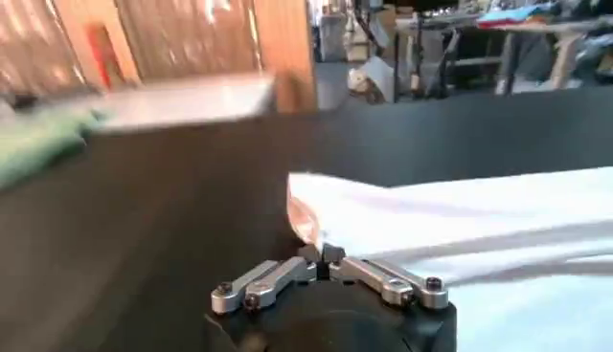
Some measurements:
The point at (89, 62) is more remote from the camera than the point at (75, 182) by eighty-five centimetres.
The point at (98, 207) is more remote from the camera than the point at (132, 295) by thirteen centimetres.
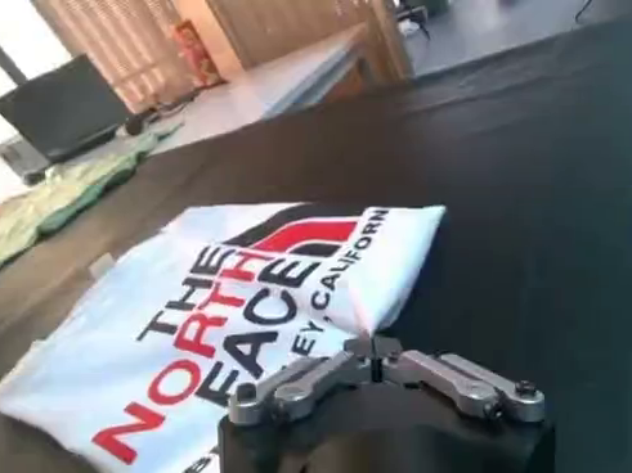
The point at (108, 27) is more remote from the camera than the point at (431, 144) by one hundred forty-nine centimetres.
